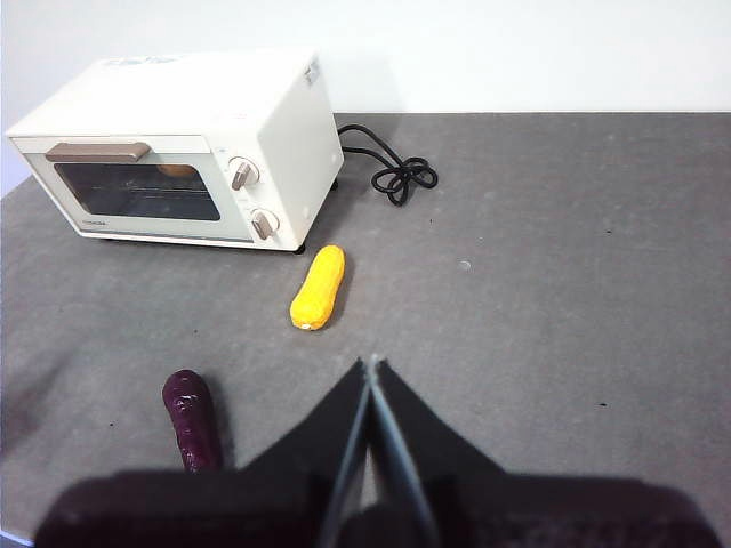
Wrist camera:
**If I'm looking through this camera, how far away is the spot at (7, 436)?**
57.0 centimetres

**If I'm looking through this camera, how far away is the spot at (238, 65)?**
67.7 centimetres

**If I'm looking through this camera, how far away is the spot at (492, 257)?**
64.8 centimetres

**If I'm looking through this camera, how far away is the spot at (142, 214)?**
70.9 centimetres

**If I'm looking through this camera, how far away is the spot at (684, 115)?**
79.3 centimetres

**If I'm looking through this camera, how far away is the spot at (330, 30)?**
85.1 centimetres

